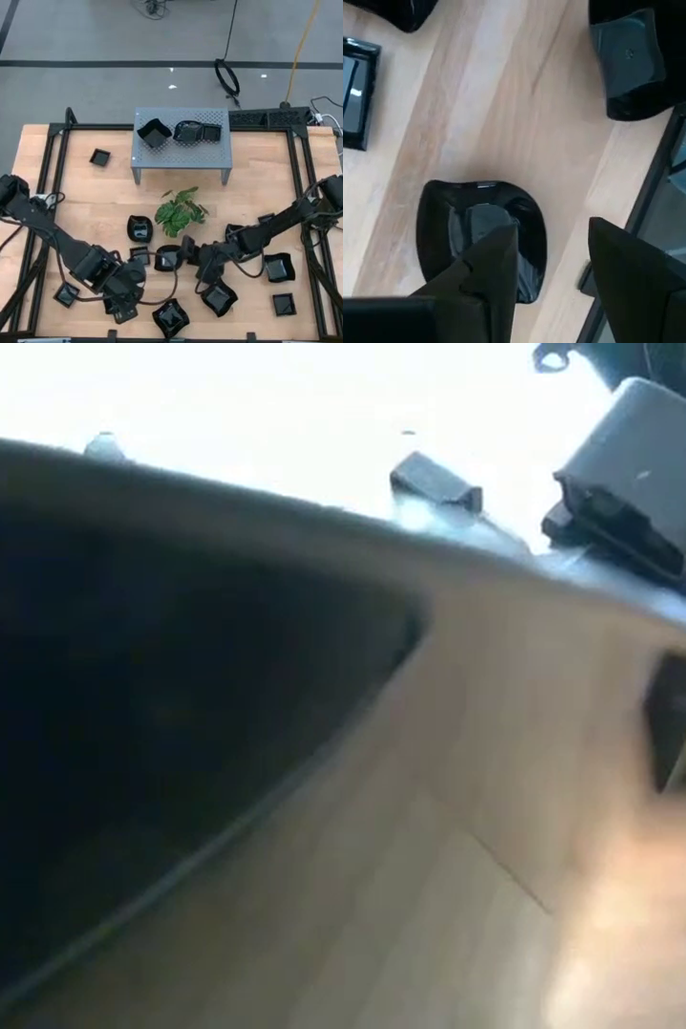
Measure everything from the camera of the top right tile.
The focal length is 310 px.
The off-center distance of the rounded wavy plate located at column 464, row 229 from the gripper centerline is 4.6 cm to the left.
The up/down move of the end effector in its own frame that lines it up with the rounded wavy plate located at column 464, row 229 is 4.2 cm down.
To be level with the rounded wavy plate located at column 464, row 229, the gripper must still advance 7.3 cm.
